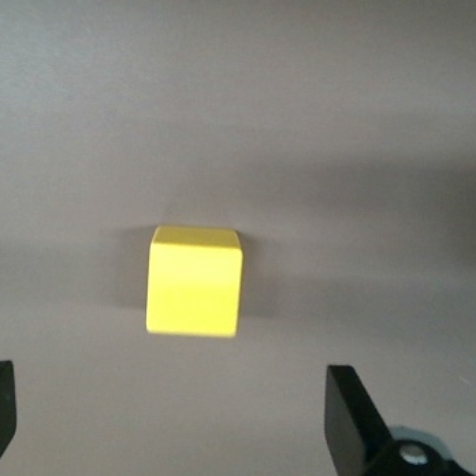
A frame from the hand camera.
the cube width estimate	2.0 in
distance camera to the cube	11.0 in
